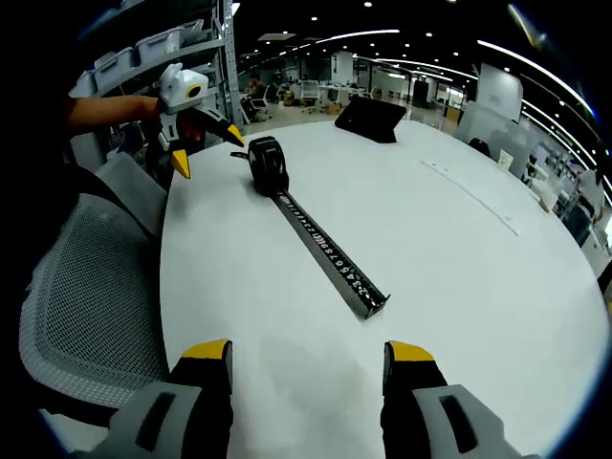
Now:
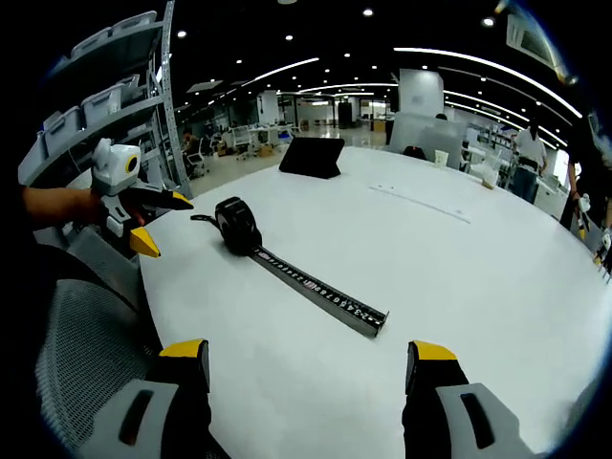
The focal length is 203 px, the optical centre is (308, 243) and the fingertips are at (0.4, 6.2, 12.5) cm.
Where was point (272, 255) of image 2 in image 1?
[292, 201]
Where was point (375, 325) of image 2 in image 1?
[369, 306]
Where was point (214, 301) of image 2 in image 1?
[222, 233]
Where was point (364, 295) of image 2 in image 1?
[373, 269]
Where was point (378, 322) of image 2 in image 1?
[374, 303]
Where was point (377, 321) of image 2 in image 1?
[373, 302]
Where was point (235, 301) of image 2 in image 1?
[241, 238]
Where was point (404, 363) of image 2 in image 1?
[383, 362]
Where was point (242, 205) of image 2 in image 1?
[274, 144]
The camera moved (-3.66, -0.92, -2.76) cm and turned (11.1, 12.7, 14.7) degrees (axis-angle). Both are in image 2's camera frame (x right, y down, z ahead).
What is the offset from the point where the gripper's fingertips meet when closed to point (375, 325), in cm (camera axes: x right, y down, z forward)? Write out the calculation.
In image 1: (369, 306)
Lens distortion: too large to triangulate
Depth by eye ≈ 19.2 cm
Right of the camera ≈ 7.0 cm
Down from the camera ≈ 8.6 cm
Offset = (right, down, depth) − fingertips = (7.0, 8.6, 19.2) − (0.4, 6.2, 12.5) = (6.6, 2.4, 6.7) cm
Between the fingers? no
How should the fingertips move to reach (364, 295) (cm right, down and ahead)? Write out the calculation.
In image 1: (373, 269)
Lens distortion: small
Without the rotation = (373, 269) rotated by (-11.1, -12.7, -14.7) degrees = (337, 296)
Parallax in x = 337 − 364 = -27 px
Pixels from centre = 337 − 308 = 29 px
Depth = (focal length × move right − pixels from centre × move ahead) / parallax = (203 × (-3.66) − 29 × (-2.76)) / (-27) = (-742.98 − (-80.04)) / (-27) = -662.94 / (-27) = 24.6 cm
Right of the camera ≈ 7.2 cm
Down from the camera ≈ 6.7 cm
Offset = (right, down, depth) − fingertips = (7.2, 6.7, 24.6) − (0.4, 6.2, 12.5) = (6.8, 0.5, 12.1) cm
Between the fingers? no
